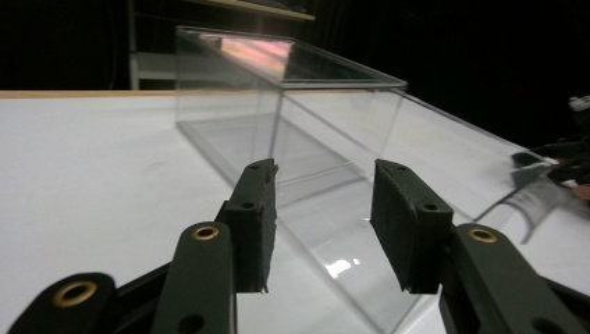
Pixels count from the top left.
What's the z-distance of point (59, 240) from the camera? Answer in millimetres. 198
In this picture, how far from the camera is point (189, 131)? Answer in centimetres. 34
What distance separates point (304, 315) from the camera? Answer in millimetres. 185
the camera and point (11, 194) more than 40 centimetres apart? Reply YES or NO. NO
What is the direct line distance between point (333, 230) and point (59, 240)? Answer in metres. 0.20
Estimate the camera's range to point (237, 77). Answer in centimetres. 24
